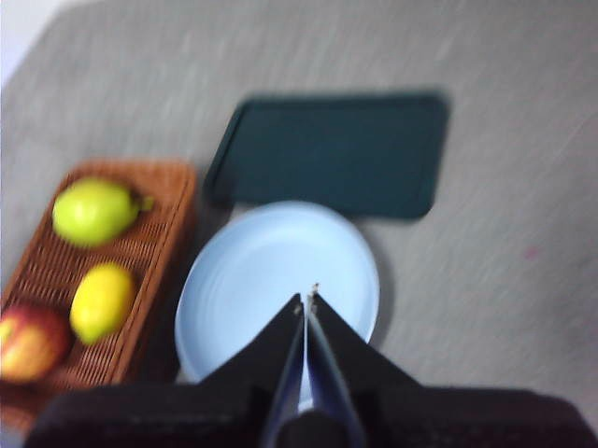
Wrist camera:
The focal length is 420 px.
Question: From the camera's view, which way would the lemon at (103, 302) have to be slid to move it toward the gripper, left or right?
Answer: Right.

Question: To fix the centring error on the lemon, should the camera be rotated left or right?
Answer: Left.

